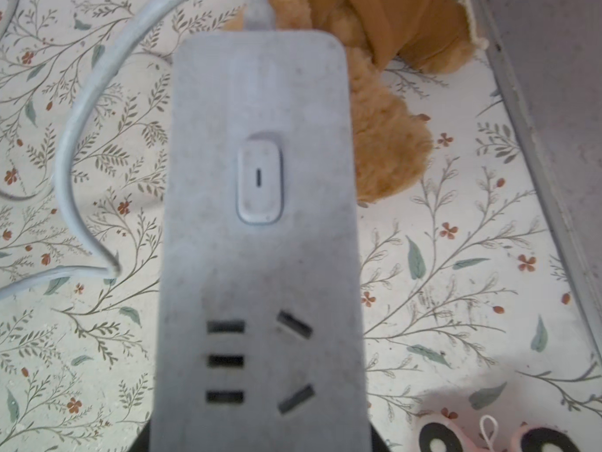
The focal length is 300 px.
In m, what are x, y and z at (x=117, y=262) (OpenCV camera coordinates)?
(-0.180, 0.033, 0.265)

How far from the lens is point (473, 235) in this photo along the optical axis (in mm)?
272

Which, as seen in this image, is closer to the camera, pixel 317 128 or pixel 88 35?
pixel 317 128

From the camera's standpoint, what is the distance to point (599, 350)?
259 millimetres

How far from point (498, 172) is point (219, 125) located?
0.925 ft

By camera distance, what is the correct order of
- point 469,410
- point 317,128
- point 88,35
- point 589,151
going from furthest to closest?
point 88,35, point 589,151, point 469,410, point 317,128

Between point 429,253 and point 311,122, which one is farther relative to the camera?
point 429,253

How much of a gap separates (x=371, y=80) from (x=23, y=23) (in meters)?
0.416

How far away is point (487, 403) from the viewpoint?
252 mm

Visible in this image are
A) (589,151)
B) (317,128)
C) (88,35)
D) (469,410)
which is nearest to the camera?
(317,128)

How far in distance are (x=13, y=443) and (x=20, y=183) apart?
0.246m

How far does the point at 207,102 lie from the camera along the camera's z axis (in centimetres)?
6.9

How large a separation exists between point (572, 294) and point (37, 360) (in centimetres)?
47.9

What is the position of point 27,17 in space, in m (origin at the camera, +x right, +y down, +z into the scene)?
(-0.329, -0.234, 0.314)

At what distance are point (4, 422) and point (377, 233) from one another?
1.306ft

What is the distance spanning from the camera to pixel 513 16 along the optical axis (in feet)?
1.028

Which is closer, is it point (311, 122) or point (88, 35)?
point (311, 122)

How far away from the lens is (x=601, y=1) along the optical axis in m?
0.251

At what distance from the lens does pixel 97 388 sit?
9.91 inches

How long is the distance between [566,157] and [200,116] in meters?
0.346

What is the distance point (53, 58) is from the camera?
30.5cm

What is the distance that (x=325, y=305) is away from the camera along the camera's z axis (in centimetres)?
6.2

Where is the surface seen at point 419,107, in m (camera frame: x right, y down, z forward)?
(0.105, -0.100, 0.289)
